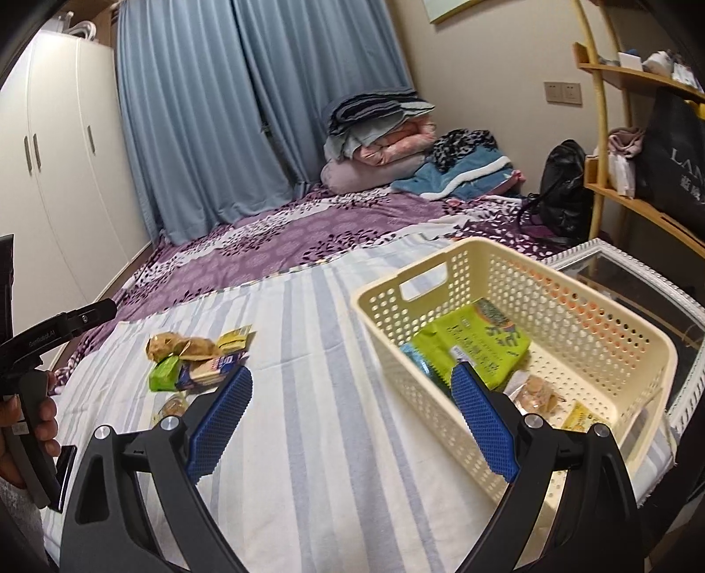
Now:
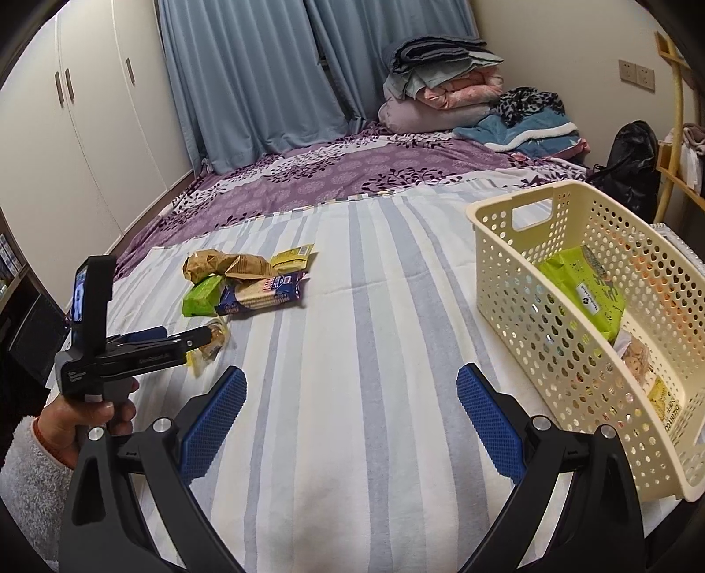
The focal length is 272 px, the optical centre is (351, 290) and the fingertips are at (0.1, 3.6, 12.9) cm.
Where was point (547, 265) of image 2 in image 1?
[421, 335]
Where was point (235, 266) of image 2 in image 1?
[188, 350]
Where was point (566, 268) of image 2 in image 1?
[439, 334]
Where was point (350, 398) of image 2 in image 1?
[279, 453]
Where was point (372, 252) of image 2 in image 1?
[299, 329]
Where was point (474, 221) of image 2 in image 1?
[353, 308]
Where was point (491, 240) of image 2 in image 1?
[367, 325]
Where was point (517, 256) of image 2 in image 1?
[392, 333]
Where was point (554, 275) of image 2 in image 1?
[428, 343]
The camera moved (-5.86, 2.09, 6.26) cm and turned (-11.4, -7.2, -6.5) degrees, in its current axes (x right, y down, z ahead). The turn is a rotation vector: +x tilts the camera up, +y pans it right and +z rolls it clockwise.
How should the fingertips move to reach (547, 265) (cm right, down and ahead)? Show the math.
Match in image 1: (421, 335)
Lens distortion: too large to triangulate
Depth ≈ 16.3 cm
Right of the camera ≈ 14.6 cm
Down from the camera ≈ -1.9 cm
Offset = (right, down, depth) - fingertips = (14.6, -1.9, 16.3) - (0.1, 3.6, 12.9) = (14.5, -5.5, 3.4) cm
Between the fingers? no
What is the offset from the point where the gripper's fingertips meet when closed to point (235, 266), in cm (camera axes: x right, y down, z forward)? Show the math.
Match in image 1: (188, 350)
Lens distortion: too large to triangulate
Depth ≈ 32.9 cm
Right of the camera ≈ -15.0 cm
Down from the camera ≈ -3.1 cm
Offset = (right, down, depth) - fingertips = (-15.0, -3.1, 32.9) - (0.1, 3.6, 12.9) = (-15.1, -6.7, 20.0) cm
Between the fingers? no
